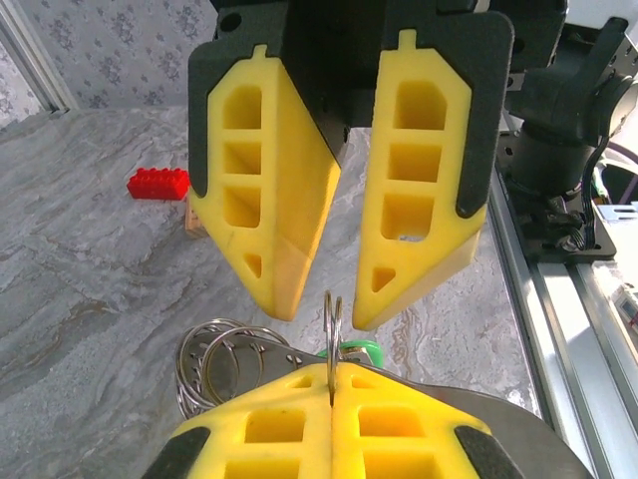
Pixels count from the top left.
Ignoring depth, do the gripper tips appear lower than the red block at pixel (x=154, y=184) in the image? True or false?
true
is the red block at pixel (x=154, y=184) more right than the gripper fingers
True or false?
false
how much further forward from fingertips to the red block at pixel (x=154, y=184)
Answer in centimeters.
roughly 34.9cm
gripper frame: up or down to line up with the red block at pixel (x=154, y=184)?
down
